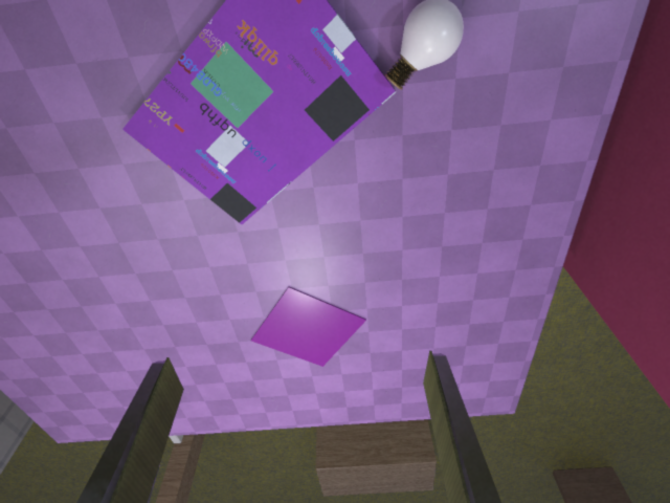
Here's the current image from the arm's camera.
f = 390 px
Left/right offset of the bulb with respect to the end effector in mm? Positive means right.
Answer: +70
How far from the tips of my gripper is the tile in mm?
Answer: 368
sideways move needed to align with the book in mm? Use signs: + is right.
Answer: -46
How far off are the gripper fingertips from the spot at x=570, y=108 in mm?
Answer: 323
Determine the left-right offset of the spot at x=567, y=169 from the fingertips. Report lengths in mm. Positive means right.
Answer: +216
